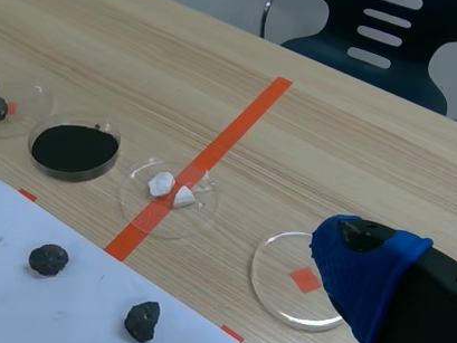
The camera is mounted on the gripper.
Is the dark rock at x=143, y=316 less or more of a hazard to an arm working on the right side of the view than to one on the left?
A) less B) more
A
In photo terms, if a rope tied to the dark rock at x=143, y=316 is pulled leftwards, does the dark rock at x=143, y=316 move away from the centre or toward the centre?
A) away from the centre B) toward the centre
A
